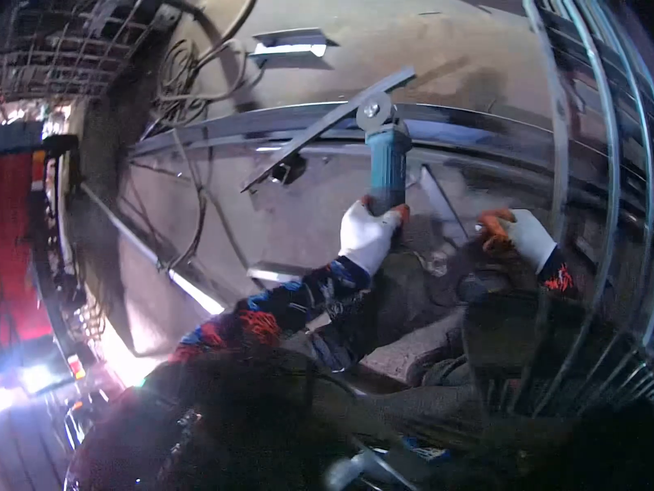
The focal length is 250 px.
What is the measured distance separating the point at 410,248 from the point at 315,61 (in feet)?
1.876

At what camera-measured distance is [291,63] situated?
60.4cm

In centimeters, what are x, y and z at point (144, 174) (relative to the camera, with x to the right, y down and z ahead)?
(-93.8, -37.5, 101.4)

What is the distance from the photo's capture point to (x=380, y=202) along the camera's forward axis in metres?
0.393

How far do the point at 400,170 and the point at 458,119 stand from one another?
216 millimetres

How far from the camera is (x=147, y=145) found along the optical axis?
38.13 inches

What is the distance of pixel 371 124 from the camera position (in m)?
0.396

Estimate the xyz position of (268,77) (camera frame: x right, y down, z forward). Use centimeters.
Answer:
(-17.5, -53.3, 65.1)

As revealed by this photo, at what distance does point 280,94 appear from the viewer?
2.136 feet

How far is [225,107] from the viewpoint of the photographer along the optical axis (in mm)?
730

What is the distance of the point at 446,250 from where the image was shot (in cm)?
51.8

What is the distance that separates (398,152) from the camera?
399 millimetres

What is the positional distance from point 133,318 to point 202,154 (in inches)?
60.20

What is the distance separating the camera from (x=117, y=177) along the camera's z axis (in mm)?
1191

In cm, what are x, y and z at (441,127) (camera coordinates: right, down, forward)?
(25.0, -25.0, 45.3)

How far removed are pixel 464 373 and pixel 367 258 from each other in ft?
1.244

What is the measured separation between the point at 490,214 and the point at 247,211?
66.1 cm
